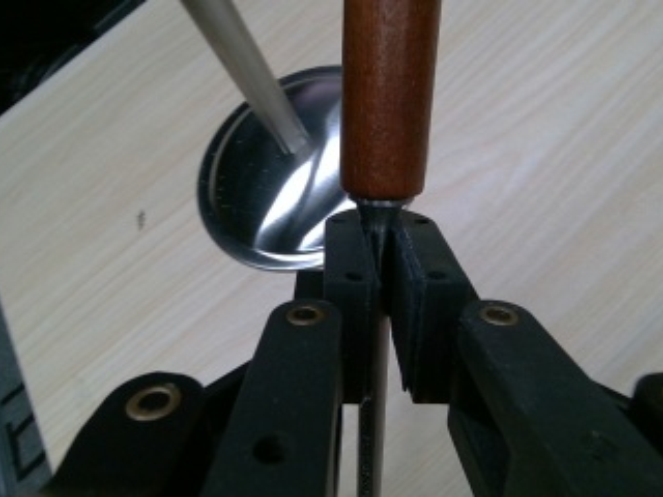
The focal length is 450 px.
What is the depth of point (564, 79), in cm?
25.0
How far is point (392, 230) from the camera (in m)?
0.099
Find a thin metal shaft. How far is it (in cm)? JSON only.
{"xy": [231, 30], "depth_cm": 18.7}
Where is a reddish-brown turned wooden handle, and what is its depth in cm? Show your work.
Location: (390, 25)
Endpoints: (343, 98), (432, 101)
Span in pixels = sqrt((432 - 343)^2 + (101 - 98)^2) = 89 px
Physical span ≈ 1.8 cm
Depth = focal length * physical span / span in pixels = 450 * 1.8 / 89 = 9.1 cm
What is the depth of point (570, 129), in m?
0.237
